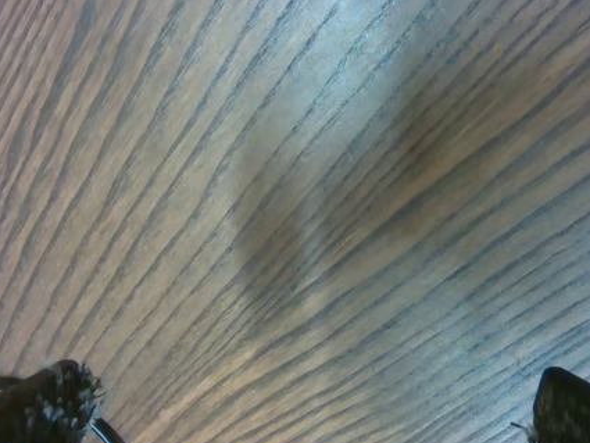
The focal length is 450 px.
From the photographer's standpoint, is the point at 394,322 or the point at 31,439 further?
the point at 394,322

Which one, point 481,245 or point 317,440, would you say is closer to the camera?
point 481,245

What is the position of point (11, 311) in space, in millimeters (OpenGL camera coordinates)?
(-128, -41, -210)

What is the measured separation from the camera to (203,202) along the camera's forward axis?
16.4 cm

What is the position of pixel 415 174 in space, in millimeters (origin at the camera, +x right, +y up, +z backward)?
(38, 15, -139)

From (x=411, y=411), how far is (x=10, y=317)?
0.18 meters

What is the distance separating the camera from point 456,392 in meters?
0.16

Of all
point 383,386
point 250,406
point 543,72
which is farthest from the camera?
point 250,406

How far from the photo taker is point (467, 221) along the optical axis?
0.14m

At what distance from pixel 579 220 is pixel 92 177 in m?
0.17

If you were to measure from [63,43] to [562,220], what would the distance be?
17.5cm

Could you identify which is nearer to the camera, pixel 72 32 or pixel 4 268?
pixel 72 32

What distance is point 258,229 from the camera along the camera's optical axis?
0.16 m

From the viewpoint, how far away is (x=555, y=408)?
0.08 metres

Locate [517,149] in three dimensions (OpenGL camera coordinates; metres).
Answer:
(0.066, 0.021, -0.129)

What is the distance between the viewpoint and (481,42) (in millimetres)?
123

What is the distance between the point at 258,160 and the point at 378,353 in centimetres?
8.2

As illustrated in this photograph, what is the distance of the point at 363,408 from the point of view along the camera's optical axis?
173 millimetres

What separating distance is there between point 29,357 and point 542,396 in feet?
0.72

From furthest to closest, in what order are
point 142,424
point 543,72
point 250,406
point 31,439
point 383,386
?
point 142,424 > point 250,406 > point 383,386 > point 543,72 > point 31,439

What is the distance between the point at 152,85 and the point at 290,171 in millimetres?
56

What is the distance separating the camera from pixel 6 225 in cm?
19.5

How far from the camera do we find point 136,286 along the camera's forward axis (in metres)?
0.18
